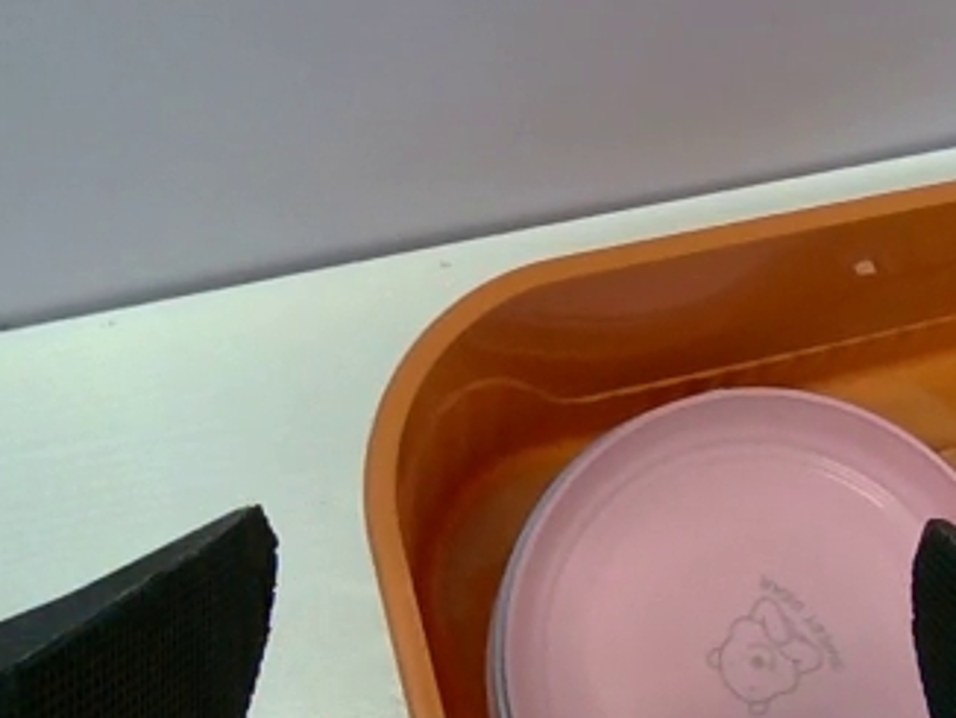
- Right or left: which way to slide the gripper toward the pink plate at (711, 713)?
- right
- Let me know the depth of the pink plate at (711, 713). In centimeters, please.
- 43.1 centimetres
